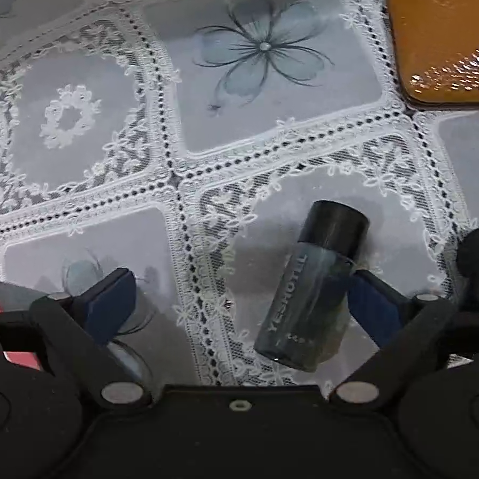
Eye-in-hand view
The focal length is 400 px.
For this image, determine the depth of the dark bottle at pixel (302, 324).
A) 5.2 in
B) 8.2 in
A)

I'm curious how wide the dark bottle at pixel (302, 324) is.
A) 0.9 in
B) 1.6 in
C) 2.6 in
A)

